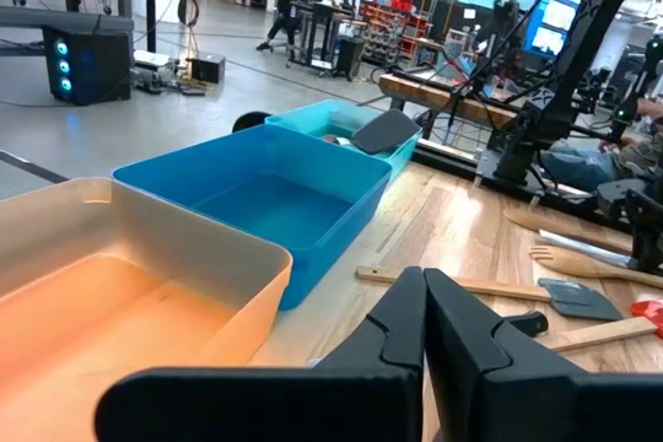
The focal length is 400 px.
**Question:** How far the fingers are from the orange bin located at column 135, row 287?
**Answer:** 286 mm

